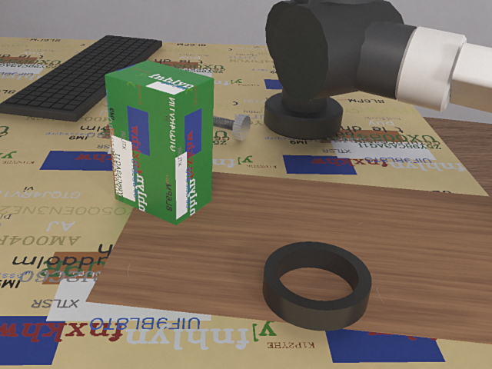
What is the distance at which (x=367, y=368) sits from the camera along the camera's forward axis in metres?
0.446

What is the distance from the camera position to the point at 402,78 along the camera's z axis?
1.673 feet

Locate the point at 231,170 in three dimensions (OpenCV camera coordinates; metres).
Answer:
(-0.020, -0.019, 0.729)

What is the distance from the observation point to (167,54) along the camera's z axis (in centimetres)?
115.9

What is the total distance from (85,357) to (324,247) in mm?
245

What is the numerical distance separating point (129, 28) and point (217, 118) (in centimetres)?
242.8

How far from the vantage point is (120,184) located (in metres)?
0.634

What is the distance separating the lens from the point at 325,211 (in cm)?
65.0

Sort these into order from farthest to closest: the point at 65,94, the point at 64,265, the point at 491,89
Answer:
the point at 65,94
the point at 64,265
the point at 491,89

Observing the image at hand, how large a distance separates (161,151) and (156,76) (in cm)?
8.0

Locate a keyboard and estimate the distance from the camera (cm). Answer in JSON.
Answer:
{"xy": [79, 80], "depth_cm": 95.1}

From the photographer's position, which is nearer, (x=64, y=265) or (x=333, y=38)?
(x=333, y=38)

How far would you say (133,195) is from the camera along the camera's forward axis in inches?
24.77

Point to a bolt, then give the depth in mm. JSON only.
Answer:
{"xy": [237, 125], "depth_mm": 787}

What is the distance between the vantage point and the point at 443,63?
49.2cm

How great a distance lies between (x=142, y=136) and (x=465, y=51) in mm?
325

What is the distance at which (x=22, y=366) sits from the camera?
432mm

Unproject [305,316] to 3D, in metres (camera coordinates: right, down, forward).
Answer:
(0.052, 0.114, 0.474)

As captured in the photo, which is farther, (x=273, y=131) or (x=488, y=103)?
(x=273, y=131)
